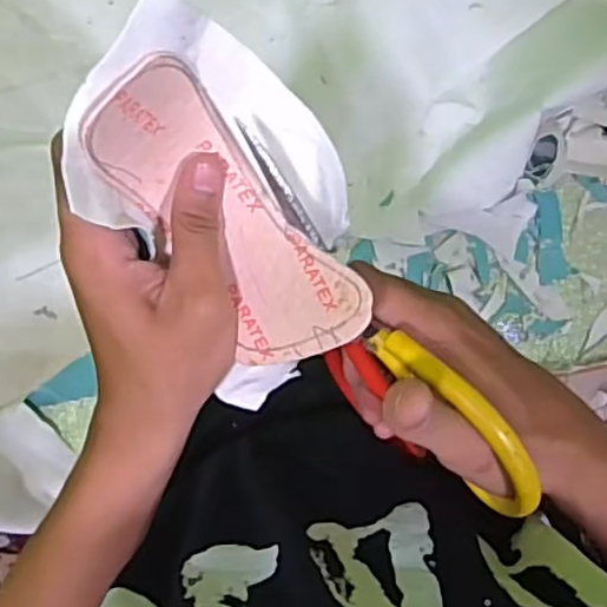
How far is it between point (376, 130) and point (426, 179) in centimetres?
6.2

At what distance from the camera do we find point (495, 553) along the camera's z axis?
336 mm

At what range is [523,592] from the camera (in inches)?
11.78

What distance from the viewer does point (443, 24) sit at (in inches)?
26.38

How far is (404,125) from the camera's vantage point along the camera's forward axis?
0.677 meters

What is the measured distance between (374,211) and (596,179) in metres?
0.216

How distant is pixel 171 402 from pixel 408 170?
42.8 cm

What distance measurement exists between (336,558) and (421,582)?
0.121 feet

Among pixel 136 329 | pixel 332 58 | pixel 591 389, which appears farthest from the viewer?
pixel 591 389

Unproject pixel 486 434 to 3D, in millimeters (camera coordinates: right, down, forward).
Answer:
(74, 53, 298)

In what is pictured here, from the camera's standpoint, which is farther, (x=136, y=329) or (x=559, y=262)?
(x=559, y=262)

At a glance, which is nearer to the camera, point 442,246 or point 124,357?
point 124,357

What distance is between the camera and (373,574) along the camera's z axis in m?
0.297

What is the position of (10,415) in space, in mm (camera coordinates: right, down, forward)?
(-259, 100, 673)

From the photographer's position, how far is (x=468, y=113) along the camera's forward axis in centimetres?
68.3

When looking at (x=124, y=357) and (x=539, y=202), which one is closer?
(x=124, y=357)

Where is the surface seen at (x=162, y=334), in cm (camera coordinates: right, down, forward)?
(-5.6, 1.3, 30.4)

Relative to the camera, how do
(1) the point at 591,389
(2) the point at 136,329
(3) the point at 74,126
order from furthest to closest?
(1) the point at 591,389, (2) the point at 136,329, (3) the point at 74,126

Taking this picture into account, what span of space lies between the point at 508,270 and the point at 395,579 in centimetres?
46.6

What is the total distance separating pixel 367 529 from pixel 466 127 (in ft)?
1.485

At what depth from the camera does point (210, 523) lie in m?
0.362

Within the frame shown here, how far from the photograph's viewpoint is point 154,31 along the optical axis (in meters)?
0.256

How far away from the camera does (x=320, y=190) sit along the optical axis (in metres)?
0.328
